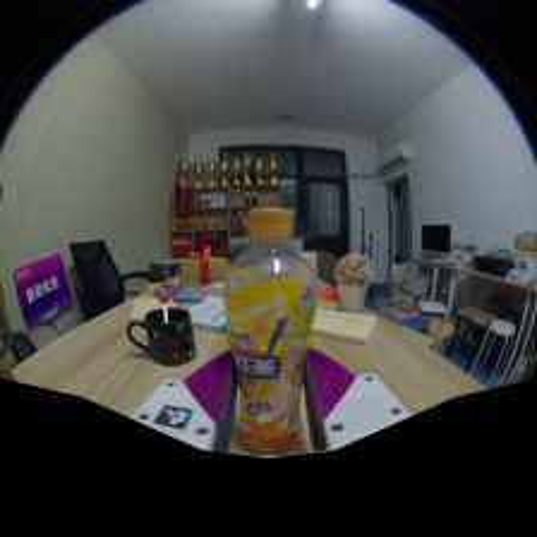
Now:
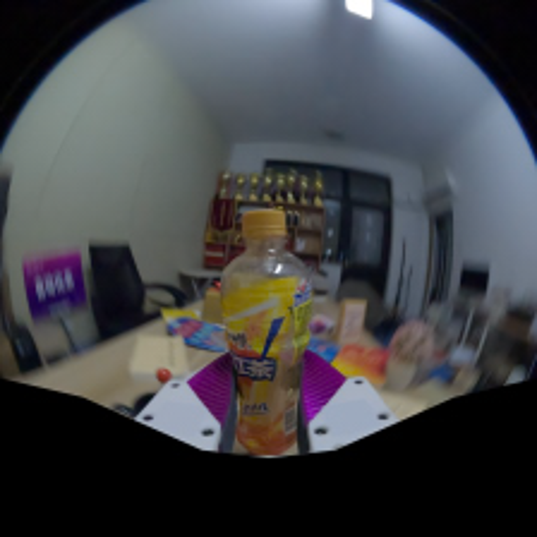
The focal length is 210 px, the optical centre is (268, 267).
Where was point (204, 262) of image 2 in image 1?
[172, 251]
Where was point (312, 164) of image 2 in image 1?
[266, 146]
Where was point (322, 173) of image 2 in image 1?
[276, 154]
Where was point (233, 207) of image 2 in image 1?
[194, 195]
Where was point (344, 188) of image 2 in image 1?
[298, 165]
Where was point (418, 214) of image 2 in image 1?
[374, 184]
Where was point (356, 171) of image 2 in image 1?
[309, 149]
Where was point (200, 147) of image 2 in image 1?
[158, 142]
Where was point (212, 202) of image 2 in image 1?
[173, 193]
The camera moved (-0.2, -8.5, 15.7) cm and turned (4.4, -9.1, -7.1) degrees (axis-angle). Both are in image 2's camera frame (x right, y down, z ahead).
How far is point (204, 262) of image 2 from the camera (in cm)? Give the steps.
Same point in image 1: (172, 251)
Lens distortion: too large to triangulate
Depth by eye ≈ 335.6 cm
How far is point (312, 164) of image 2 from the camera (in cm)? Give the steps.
Same point in image 1: (266, 146)
Lens distortion: too large to triangulate
Depth by eye ≈ 331.1 cm
